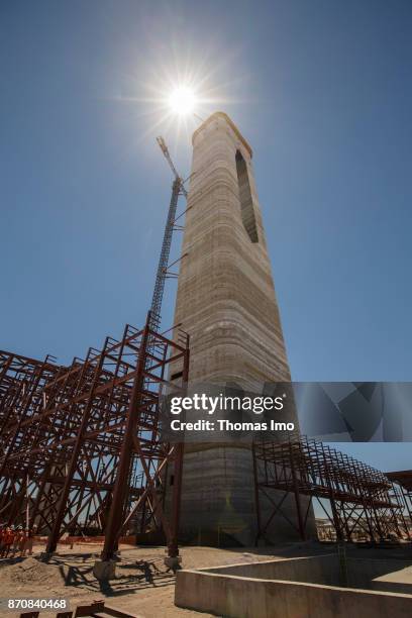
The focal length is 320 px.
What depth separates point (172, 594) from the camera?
7859mm

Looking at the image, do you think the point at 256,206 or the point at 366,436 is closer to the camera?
the point at 366,436

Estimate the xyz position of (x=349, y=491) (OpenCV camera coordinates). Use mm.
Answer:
(11883, 15052, 26578)

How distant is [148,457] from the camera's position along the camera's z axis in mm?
14758

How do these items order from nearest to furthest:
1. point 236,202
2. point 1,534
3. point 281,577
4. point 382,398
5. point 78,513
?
point 281,577 < point 1,534 < point 78,513 < point 382,398 < point 236,202

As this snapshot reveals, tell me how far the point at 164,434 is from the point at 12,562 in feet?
23.3

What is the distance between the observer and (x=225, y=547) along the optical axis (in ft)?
54.2

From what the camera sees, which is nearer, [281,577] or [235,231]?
[281,577]

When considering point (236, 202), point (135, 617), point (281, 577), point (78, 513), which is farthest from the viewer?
point (236, 202)

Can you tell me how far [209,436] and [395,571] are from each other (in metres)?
10.9

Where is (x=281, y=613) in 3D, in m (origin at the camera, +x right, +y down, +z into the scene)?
(1.26, 5.09, 5.38)

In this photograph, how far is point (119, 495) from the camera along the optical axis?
34.6 ft

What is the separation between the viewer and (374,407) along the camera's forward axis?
2041 cm

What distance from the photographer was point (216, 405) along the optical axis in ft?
70.4

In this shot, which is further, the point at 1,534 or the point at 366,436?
the point at 366,436

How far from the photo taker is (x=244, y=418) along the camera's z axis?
21859 millimetres

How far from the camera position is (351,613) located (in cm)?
475

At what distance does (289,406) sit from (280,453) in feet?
20.5

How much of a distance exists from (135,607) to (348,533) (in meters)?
24.7

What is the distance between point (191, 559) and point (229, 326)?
49.0 ft

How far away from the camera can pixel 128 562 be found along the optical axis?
11.3 metres

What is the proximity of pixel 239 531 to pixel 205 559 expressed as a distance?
5.58 meters

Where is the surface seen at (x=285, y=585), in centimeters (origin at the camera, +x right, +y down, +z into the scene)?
(136, 473, 551)
